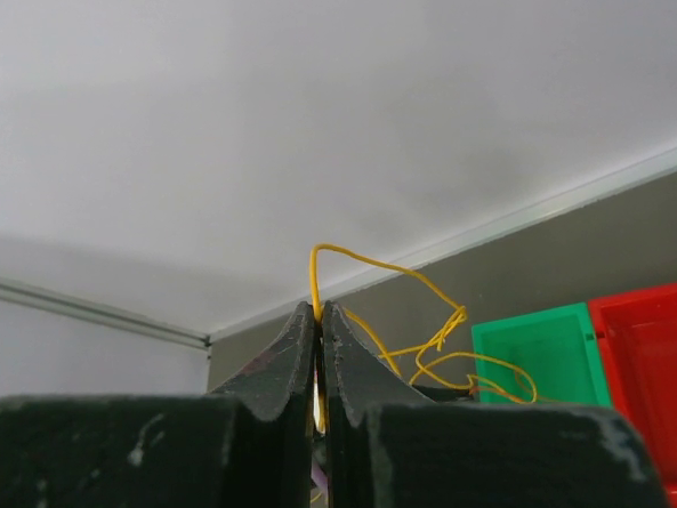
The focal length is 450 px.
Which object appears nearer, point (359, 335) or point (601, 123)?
point (601, 123)

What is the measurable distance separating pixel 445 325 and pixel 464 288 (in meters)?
0.060

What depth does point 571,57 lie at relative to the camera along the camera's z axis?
0.412m

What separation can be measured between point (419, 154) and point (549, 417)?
51.2cm

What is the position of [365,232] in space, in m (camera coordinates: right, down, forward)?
(0.041, -0.032, 0.668)

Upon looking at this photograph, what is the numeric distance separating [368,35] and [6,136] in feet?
1.326

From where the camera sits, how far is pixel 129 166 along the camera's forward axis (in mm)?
526

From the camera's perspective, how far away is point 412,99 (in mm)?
451

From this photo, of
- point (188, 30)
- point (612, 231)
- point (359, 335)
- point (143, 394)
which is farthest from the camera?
point (143, 394)

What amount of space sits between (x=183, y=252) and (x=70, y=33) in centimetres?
38.2

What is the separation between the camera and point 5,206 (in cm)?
58.5

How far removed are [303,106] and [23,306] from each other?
675mm

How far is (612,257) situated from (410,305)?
0.270 m

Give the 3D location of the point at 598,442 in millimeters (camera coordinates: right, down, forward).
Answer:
(19, 13, 32)

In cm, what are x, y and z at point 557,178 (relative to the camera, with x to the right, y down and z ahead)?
(27.6, -9.5, 56.4)

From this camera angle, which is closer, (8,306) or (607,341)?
(607,341)

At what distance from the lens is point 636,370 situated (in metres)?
0.448

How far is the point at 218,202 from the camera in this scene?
59.5 centimetres

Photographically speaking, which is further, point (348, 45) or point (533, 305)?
point (533, 305)

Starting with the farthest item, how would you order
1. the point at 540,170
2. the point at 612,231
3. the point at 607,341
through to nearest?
the point at 540,170 > the point at 612,231 > the point at 607,341

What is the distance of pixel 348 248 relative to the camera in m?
0.708

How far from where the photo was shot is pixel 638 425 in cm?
39.6

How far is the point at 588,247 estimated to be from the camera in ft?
1.729
